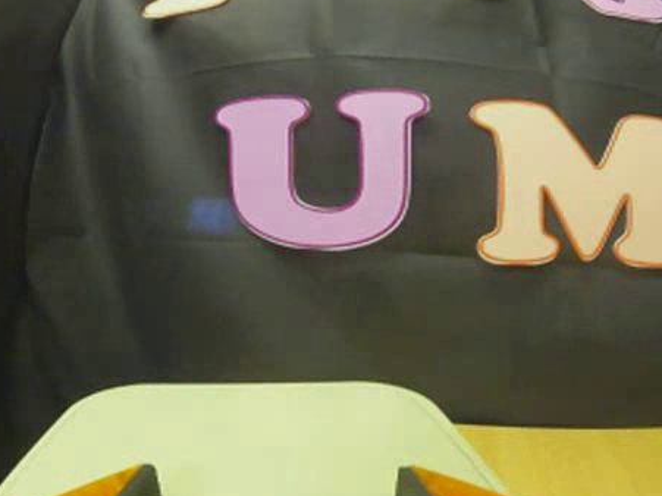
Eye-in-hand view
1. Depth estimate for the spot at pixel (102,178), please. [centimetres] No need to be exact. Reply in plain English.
The spot at pixel (102,178) has a depth from the camera of 74cm.
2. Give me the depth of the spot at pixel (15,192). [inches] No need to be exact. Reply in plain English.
The camera sees the spot at pixel (15,192) at a depth of 26in.
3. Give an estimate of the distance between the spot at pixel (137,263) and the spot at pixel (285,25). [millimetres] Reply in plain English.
The vector from the spot at pixel (137,263) to the spot at pixel (285,25) has a length of 523mm.
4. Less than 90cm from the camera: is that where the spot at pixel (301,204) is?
Yes.
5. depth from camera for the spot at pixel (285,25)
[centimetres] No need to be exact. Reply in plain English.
The spot at pixel (285,25) appears at a camera distance of 67cm.
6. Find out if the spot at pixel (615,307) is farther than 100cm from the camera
No.
